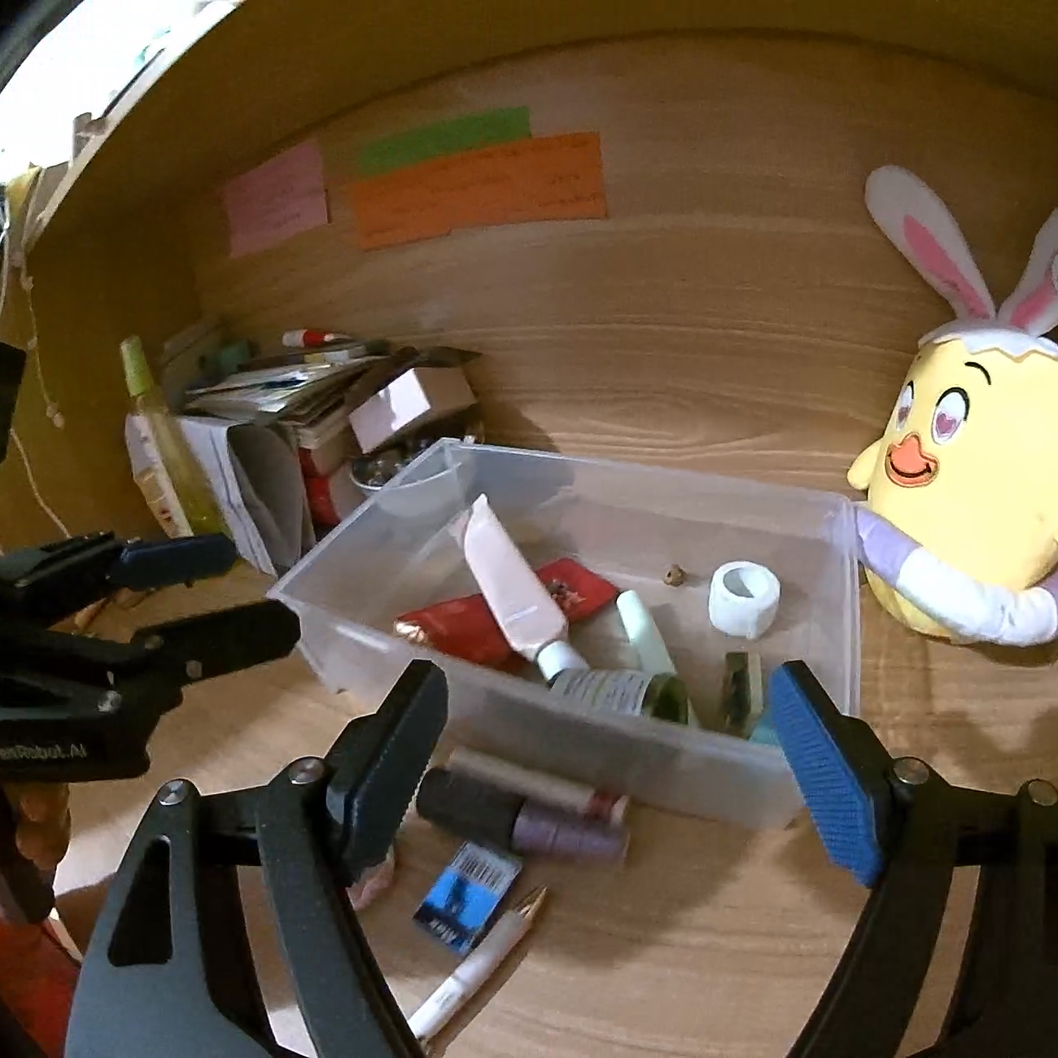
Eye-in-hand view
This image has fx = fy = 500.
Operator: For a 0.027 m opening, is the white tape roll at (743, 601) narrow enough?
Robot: No
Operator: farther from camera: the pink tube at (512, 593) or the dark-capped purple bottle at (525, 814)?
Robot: pink tube
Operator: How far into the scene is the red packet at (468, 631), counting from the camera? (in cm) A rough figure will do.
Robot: 25
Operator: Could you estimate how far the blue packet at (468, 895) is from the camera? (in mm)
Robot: 160
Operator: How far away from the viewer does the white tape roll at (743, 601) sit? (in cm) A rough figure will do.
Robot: 26
